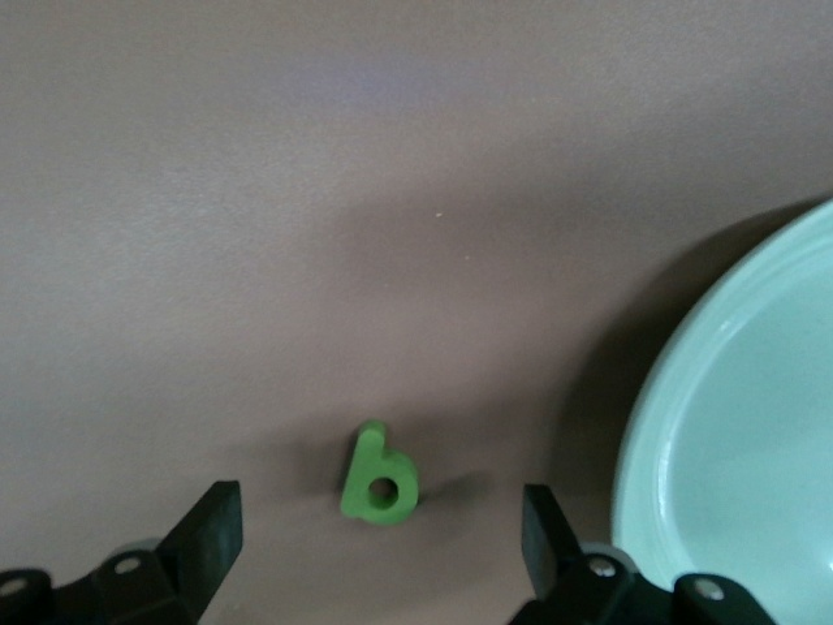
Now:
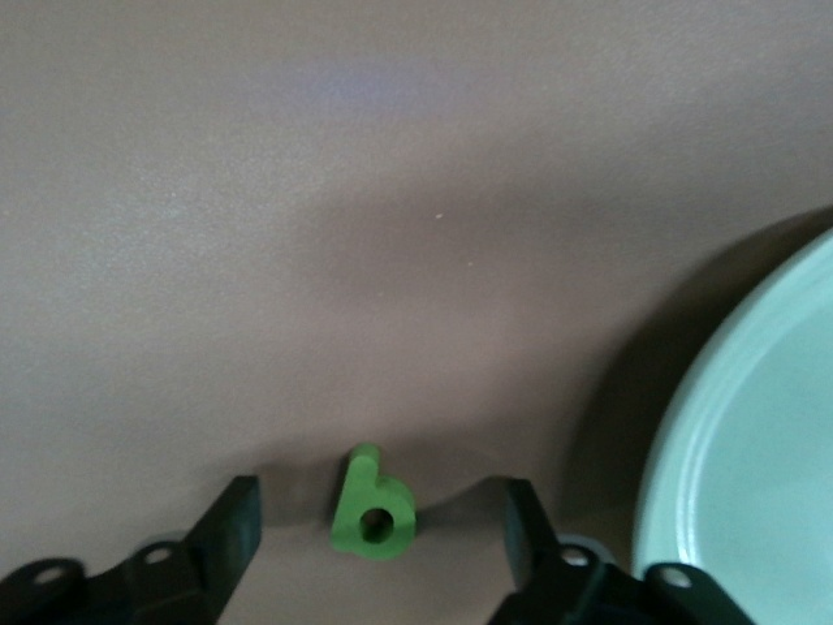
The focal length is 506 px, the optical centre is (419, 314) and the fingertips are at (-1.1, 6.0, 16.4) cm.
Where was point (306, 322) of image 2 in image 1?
[319, 310]
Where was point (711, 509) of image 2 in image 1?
[685, 480]
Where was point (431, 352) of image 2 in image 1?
[432, 337]
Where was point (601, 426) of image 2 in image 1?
[585, 404]
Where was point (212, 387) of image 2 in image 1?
[235, 369]
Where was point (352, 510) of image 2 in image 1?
[361, 480]
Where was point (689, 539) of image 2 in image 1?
[664, 507]
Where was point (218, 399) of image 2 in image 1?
[239, 379]
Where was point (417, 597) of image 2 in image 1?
[420, 558]
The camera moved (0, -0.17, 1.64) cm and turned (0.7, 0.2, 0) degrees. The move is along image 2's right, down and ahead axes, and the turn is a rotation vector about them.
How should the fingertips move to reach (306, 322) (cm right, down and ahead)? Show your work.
In image 1: (319, 310)
Lens distortion: small
Corrected for the turn = (319, 310) rotated by (-0.7, -0.2, 0) degrees = (317, 316)
Parallax in x = 317 - 306 = 11 px
Pixels from centre = 317 - 419 = -102 px
Depth = (focal length * move right - pixels from centre * move ahead) / parallax = (506 * 0 - (-102) * 1.64) / 11 = (0 - (-167.28)) / 11 = 167.28 / 11 = 15.2 cm
Right of the camera = (x - centre x) * depth / focal length = (306 - 419) * 15.2 / 506 = -3.4 cm
Down from the camera = (y - centre y) * depth / focal length = (322 - 314) * 15.2 / 506 = 0.2 cm
Offset = (right, down, depth) - fingertips = (-3.4, 0.2, 15.2) - (-1.1, 6.0, 16.4) = (-2.3, -5.8, -1.2) cm
Is that point where the fingertips would close? no
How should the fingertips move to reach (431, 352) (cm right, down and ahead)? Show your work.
In image 1: (432, 337)
Lens distortion: small
Corrected for the turn = (432, 337) rotated by (-0.7, -0.2, 0) degrees = (430, 343)
Parallax in y = 343 - 352 = -9 px, too small to triangulate
Estimated depth: about 14.6 cm
Right of the camera = (x - centre x) * depth / focal length = (431 - 419) * 14.6 / 506 = 0.3 cm
Down from the camera = (y - centre y) * depth / focal length = (352 - 314) * 14.6 / 506 = 1.1 cm
Offset = (right, down, depth) - fingertips = (0.3, 1.1, 14.6) - (-1.1, 6.0, 16.4) = (1.4, -4.9, -1.8) cm
Is that point where the fingertips would close? no
